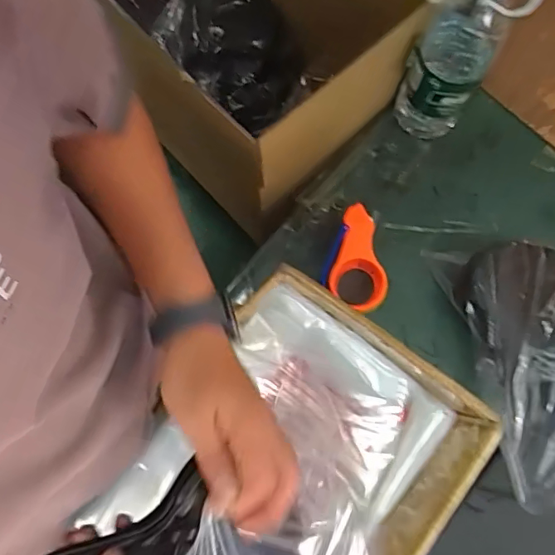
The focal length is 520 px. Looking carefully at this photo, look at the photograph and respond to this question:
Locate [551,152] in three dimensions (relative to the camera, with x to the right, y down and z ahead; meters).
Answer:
(0.445, -0.204, 0.820)

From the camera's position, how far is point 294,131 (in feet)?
2.14

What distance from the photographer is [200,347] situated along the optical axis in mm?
389

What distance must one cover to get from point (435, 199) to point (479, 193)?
8.0 centimetres

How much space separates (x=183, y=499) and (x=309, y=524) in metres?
0.12

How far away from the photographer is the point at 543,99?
75.6 centimetres

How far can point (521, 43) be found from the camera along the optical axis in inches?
27.79

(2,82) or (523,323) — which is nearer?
(2,82)

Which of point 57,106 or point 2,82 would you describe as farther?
point 57,106

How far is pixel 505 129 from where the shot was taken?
827mm

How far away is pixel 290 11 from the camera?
97.5 centimetres

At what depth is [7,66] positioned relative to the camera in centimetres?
23.9

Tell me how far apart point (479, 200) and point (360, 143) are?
8.53 inches

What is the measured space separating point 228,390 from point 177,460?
332 mm

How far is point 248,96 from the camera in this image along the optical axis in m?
0.97

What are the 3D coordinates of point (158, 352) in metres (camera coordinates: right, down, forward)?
(-0.101, 0.063, 0.445)

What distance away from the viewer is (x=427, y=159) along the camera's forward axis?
2.689 feet

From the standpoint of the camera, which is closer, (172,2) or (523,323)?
(523,323)

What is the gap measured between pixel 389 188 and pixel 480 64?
0.24 metres

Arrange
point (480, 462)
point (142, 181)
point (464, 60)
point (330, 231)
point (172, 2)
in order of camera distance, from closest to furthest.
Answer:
1. point (142, 181)
2. point (480, 462)
3. point (464, 60)
4. point (330, 231)
5. point (172, 2)

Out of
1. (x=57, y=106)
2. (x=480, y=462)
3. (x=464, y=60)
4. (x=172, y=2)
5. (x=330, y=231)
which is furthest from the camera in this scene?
(x=172, y=2)

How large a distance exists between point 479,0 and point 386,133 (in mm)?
265

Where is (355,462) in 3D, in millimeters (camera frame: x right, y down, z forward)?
(100, 235, 658)
